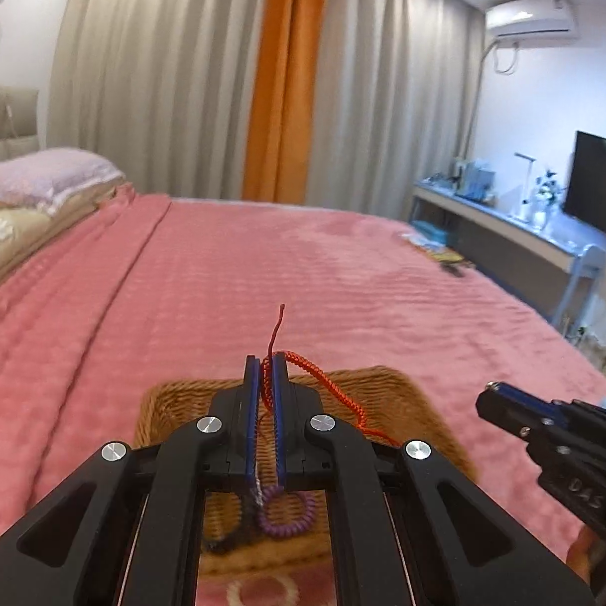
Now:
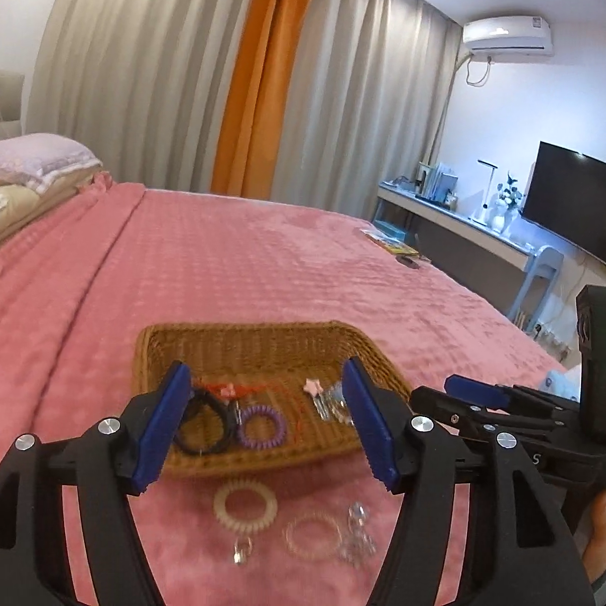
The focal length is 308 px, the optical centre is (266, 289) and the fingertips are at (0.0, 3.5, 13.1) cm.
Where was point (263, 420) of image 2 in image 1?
[290, 500]
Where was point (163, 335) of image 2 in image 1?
[173, 395]
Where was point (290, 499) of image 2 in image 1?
[315, 588]
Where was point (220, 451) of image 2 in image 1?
[237, 540]
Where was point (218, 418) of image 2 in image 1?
[235, 499]
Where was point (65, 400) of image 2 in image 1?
[67, 464]
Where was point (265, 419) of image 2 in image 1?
[292, 498]
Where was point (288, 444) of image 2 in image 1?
[316, 528]
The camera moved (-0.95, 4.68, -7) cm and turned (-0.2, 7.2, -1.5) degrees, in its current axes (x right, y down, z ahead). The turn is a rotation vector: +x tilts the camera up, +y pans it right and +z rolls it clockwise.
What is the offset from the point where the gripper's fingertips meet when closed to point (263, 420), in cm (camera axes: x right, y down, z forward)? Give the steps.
In image 1: (290, 500)
Lens distortion: too large to triangulate
Depth ≈ 29.4 cm
Right of the camera ≈ -0.3 cm
Down from the camera ≈ 13.4 cm
Offset = (right, down, depth) - fingertips = (-0.3, 13.4, 29.4) - (0.0, 3.5, 13.1) = (-0.3, 9.9, 16.3) cm
Would the fingertips close on that exact spot? no
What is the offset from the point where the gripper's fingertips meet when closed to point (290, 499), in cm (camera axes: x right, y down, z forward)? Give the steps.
In image 1: (315, 588)
Lens distortion: too large to triangulate
Depth ≈ 23.1 cm
Right of the camera ≈ 2.1 cm
Down from the camera ≈ 19.0 cm
Offset = (right, down, depth) - fingertips = (2.1, 19.0, 23.1) - (0.0, 3.5, 13.1) = (2.1, 15.5, 10.0) cm
Would the fingertips close on that exact spot? no
